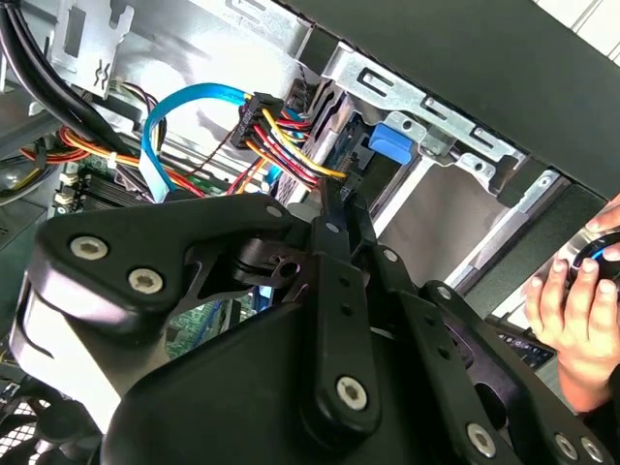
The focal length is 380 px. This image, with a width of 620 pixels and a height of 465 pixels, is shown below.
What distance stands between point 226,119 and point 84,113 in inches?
4.75

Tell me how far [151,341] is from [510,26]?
0.132 metres

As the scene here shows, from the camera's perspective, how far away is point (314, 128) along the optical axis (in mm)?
207

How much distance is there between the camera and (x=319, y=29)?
4.69 inches

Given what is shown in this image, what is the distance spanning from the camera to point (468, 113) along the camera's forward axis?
131 millimetres

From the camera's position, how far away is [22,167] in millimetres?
304

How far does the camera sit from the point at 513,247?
15.9cm

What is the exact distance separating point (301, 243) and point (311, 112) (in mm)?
147

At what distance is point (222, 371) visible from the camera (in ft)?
0.214

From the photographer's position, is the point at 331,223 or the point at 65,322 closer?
the point at 65,322

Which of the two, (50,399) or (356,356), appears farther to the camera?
(50,399)

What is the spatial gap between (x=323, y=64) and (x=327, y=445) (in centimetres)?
11.0

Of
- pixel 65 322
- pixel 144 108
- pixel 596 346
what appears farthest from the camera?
pixel 596 346

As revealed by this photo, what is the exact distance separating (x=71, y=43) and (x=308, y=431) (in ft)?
0.822

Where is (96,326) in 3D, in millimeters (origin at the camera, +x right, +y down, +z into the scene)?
(-38, 17, 68)

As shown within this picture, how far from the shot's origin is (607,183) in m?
0.143

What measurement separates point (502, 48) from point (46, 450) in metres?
0.416

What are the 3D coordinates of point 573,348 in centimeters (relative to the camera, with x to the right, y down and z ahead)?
(27.4, 12.2, 39.2)

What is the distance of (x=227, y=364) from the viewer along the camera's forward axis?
0.067m

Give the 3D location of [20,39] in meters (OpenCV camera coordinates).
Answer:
(-0.117, -0.077, 0.153)

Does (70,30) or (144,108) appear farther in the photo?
(144,108)

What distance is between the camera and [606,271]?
0.341m

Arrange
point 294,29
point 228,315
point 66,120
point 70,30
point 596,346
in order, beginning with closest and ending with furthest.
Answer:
point 294,29, point 66,120, point 70,30, point 228,315, point 596,346
